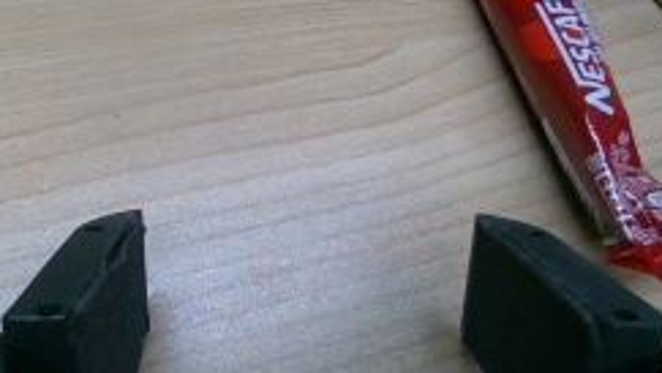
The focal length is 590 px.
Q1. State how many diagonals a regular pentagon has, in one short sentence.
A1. A regular pentagon has five diagonals.

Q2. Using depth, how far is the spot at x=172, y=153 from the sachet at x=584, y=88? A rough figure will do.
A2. 9 centimeters

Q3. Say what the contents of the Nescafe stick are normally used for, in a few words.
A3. Making a coffee drink

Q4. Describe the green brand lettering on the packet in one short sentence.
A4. The brand lettering on the packet is white, not green.

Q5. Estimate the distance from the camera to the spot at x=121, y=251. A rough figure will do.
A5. 8 centimeters

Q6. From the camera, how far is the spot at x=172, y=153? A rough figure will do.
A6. 13 centimeters

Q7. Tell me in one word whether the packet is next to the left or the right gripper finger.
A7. Right

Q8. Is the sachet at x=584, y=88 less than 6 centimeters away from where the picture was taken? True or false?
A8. False

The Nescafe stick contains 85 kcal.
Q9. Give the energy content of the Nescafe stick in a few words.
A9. 85 kcal

